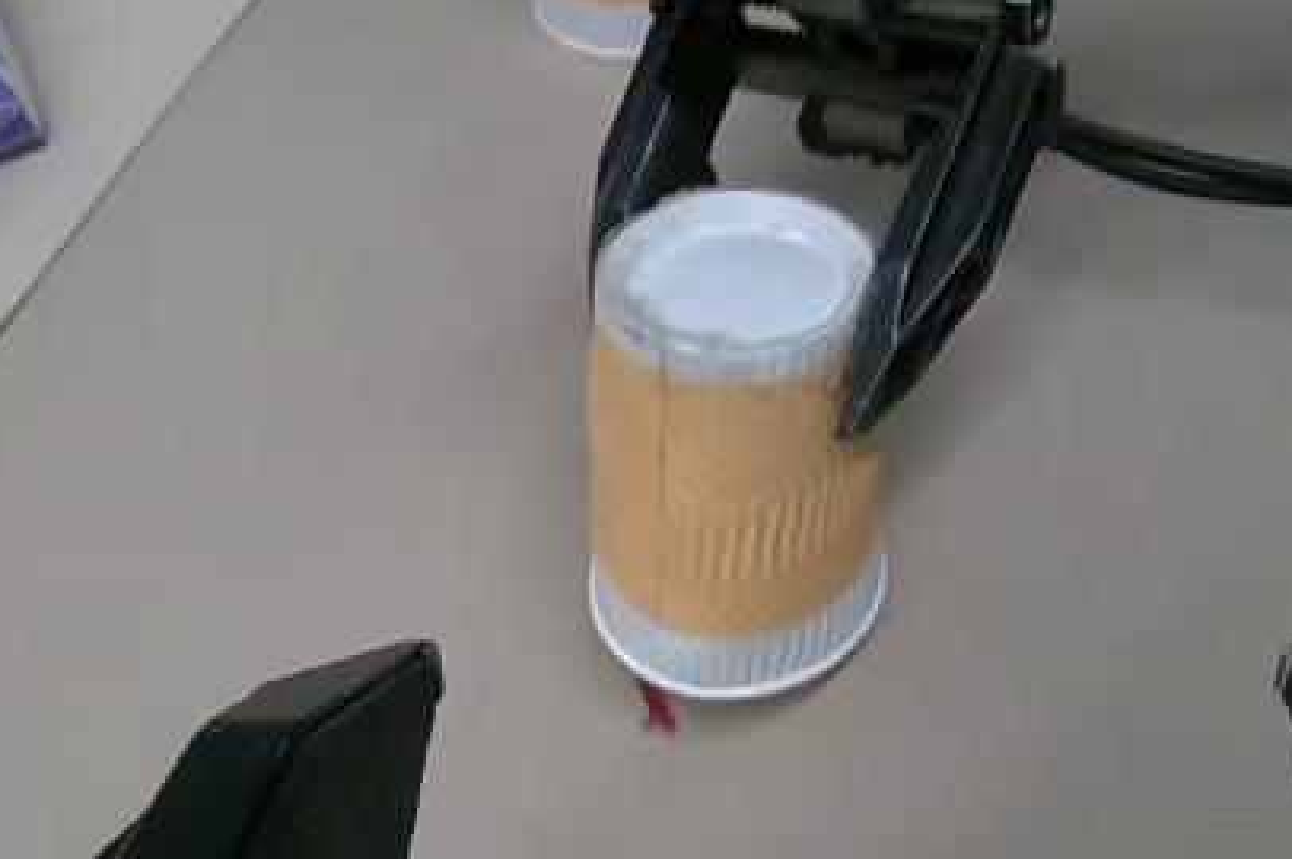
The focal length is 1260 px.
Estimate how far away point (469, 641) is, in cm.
29.5
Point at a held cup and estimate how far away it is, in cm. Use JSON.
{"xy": [730, 450], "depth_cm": 23.7}
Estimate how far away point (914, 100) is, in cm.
25.6
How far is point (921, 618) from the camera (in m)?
0.294
